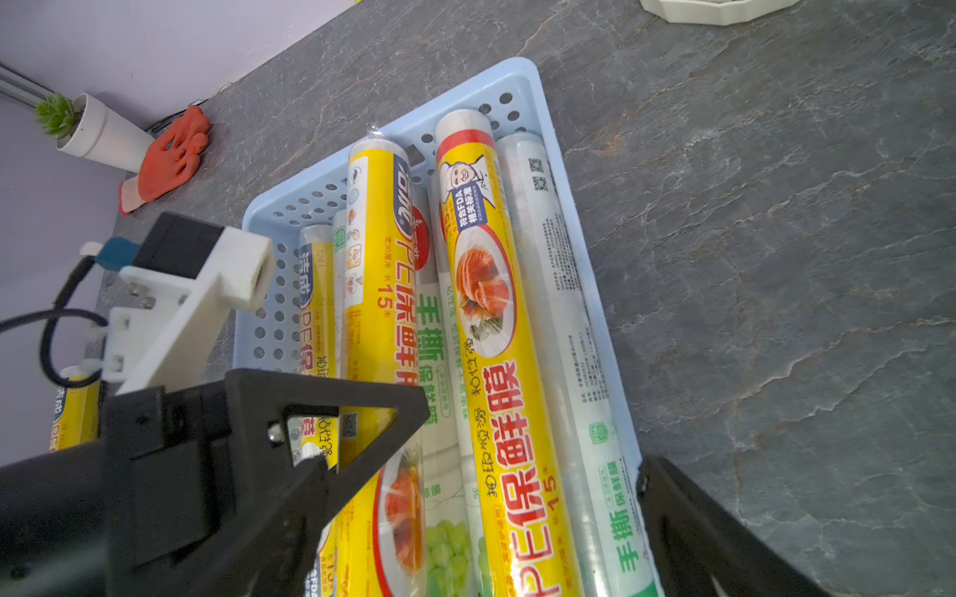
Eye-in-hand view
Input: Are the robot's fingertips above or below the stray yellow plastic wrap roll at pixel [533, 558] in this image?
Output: above
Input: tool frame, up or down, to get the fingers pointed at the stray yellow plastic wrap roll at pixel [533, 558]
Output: down
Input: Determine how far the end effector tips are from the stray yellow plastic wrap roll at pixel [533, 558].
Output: 75 mm
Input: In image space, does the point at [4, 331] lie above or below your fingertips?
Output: above
